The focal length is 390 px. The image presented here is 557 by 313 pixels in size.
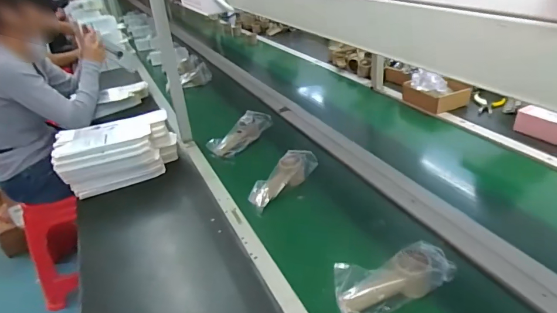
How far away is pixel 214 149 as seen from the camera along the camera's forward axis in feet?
3.539

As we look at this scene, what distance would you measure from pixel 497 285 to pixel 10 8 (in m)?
1.547

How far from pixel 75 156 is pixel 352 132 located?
3.372ft

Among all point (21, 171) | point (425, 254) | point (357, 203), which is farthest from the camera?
point (21, 171)

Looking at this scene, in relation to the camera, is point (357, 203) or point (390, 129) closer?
point (357, 203)

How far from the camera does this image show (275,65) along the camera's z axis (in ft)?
7.692

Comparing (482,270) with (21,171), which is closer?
(482,270)

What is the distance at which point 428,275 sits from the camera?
61.7 cm

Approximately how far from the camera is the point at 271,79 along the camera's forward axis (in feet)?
7.832

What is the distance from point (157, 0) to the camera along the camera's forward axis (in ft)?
3.165

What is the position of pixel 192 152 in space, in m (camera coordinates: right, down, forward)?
(-0.247, -0.011, 1.110)

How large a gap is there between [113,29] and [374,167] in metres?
1.583

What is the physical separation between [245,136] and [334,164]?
10.68 inches

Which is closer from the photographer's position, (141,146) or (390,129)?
(141,146)

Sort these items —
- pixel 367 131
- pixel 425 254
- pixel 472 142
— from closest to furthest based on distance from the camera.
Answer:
pixel 425 254 → pixel 472 142 → pixel 367 131

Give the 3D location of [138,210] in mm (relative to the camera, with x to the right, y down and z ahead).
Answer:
(-327, 126, 900)

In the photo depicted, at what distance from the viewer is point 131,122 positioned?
99.3 centimetres

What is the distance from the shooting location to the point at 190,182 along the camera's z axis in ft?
3.229

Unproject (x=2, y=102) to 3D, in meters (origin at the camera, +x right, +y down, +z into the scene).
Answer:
(-0.903, -0.177, 1.260)

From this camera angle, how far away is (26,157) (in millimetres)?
1194

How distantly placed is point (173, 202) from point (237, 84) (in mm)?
772

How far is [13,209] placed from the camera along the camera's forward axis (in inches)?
64.08

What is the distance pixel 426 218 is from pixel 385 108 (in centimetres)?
77.9
